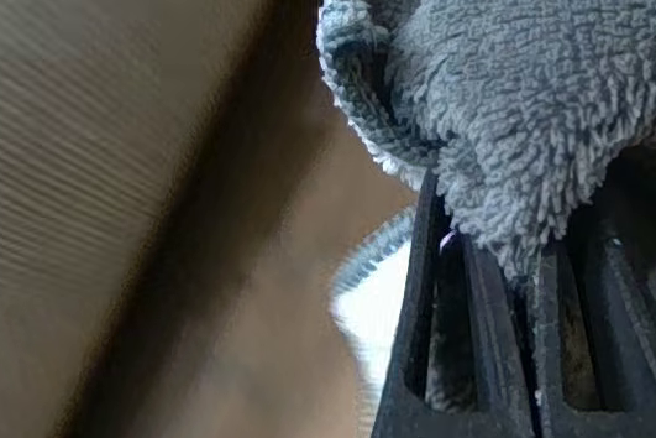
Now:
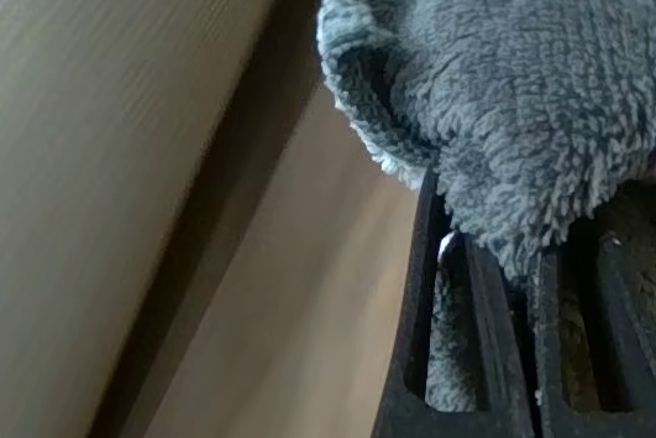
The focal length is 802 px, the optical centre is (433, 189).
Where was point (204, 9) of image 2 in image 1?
out of view
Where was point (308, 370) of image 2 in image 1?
out of view
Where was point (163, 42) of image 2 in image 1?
out of view
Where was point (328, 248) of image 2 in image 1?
out of view
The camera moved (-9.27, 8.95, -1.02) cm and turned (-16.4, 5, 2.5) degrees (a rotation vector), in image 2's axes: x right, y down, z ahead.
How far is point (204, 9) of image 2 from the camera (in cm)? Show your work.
Match in image 1: out of view, so can't triangulate
Estimated depth ≈ 23.7 cm
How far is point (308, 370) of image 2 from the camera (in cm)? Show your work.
Match in image 1: out of view, so can't triangulate
Estimated depth ≈ 30.9 cm
